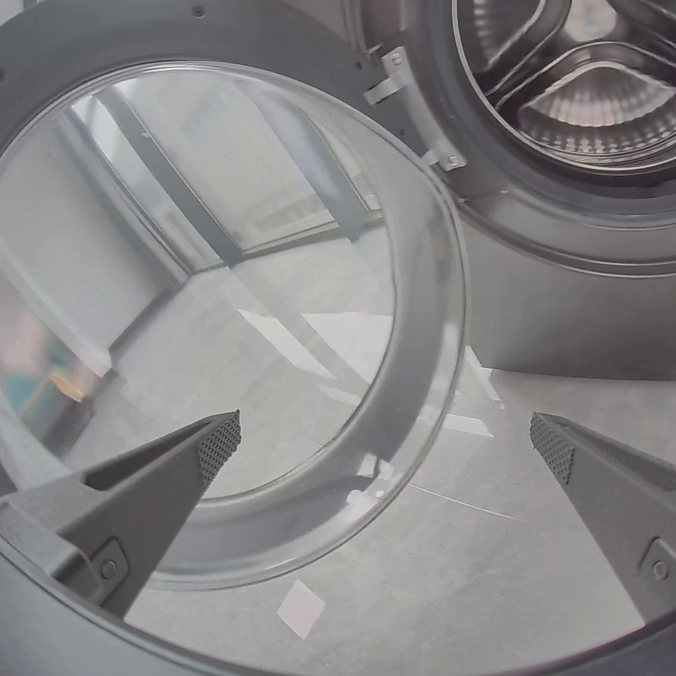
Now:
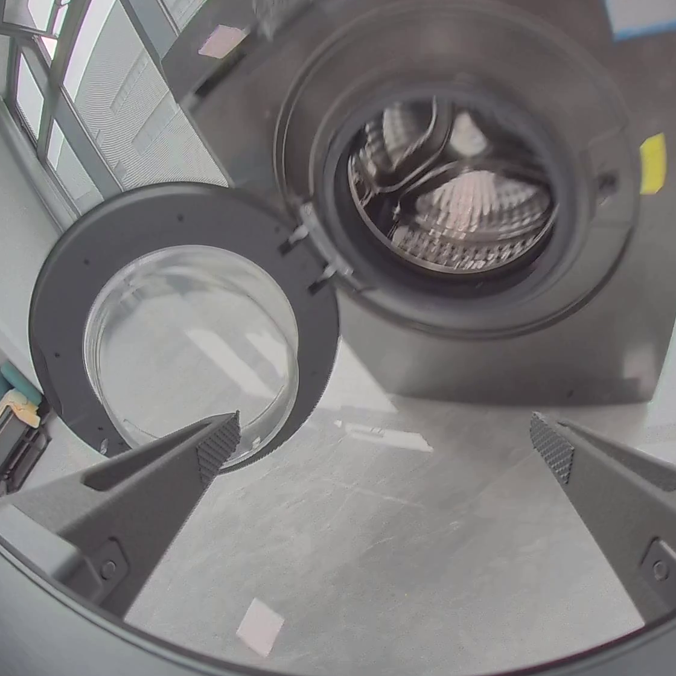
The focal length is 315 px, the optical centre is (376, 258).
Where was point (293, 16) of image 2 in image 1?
out of view
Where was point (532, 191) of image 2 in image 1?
[674, 92]
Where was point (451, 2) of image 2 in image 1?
out of view
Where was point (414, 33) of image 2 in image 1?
out of view
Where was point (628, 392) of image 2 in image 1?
out of view
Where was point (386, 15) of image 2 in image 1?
out of view
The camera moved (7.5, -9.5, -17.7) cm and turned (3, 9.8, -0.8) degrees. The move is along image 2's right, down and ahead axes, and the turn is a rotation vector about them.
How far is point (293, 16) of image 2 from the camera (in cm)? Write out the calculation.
Match in image 1: out of view, so can't triangulate
Depth ≈ 26.2 cm
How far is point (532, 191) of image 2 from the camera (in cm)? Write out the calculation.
Match in image 1: (674, 92)
Lens distortion: too large to triangulate
Depth ≈ 57.9 cm
